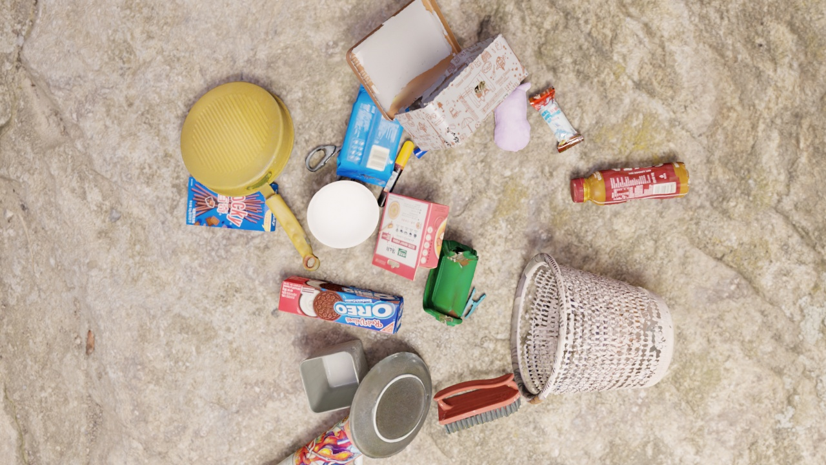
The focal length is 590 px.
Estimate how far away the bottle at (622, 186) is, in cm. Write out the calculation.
Endpoints: (570, 190), (689, 178)
Real span: about 19.1 cm
Span in pixels = sqrt((689 - 570)^2 + (190 - 178)^2) = 120 px
Depth = focal length * real span / span in pixels = 590 * 19.1 / 120 = 93.9 cm
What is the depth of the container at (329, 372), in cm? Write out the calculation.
Endpoints: (302, 383), (367, 365)
Real span: about 11.3 cm
Span in pixels = sqrt((367 - 302)^2 + (383 - 365)^2) = 67 px
Depth = focal length * real span / span in pixels = 590 * 11.3 / 67 = 99.5 cm
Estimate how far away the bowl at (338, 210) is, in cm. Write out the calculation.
Endpoints: (306, 214), (380, 214)
Real span: about 12.3 cm
Span in pixels = 380 - 306 = 74 px
Depth = focal length * real span / span in pixels = 590 * 12.3 / 74 = 98.1 cm
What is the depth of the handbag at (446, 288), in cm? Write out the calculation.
Endpoints: (458, 242), (445, 323)
Real span: about 13.2 cm
Span in pixels = sqrt((458 - 445)^2 + (323 - 242)^2) = 82 px
Depth = focal length * real span / span in pixels = 590 * 13.2 / 82 = 95.0 cm
